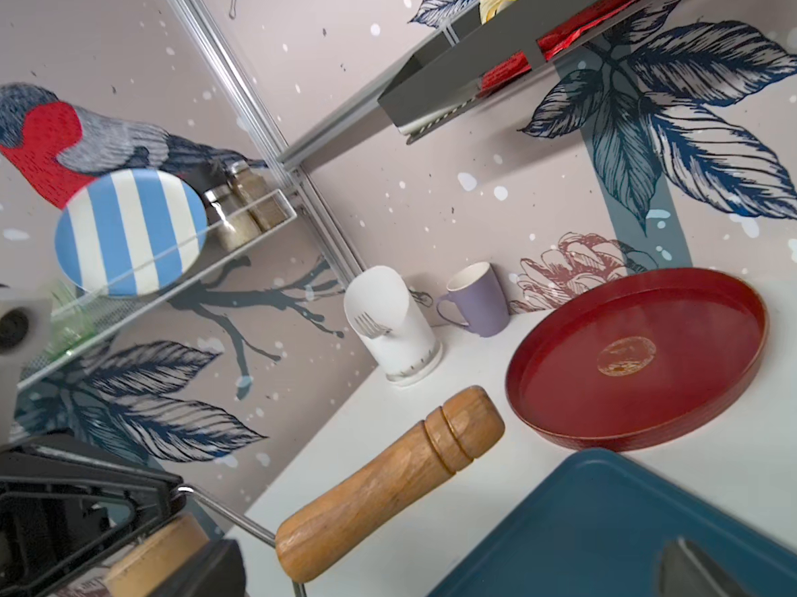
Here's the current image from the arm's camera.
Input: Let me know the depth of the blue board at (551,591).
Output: 35.9 centimetres
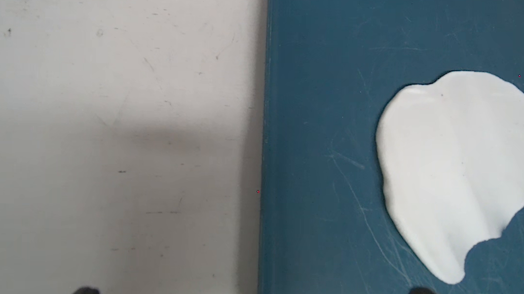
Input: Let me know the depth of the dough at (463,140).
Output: 20.7 centimetres
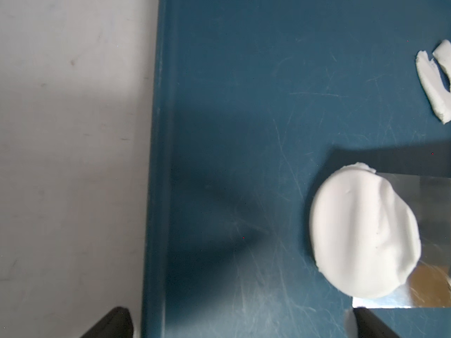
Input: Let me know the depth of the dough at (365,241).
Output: 13.5 centimetres
